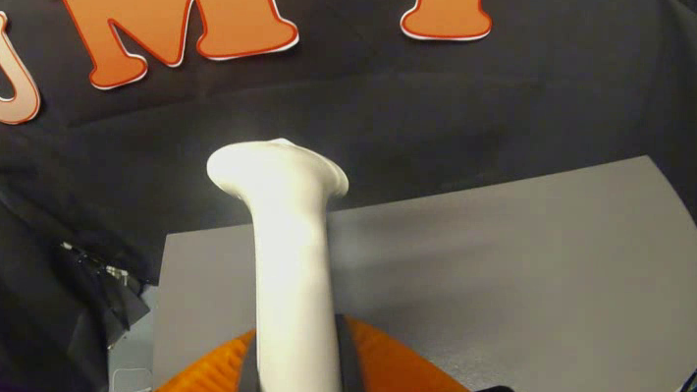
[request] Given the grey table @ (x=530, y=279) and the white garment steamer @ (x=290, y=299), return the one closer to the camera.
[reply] white garment steamer
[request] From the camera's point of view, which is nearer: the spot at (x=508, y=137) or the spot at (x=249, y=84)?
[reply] spot at (x=249, y=84)
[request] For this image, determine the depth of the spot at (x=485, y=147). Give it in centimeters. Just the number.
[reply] 63.7
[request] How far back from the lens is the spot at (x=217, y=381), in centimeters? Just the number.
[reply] 8.6
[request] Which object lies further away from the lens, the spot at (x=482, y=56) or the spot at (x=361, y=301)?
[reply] spot at (x=482, y=56)
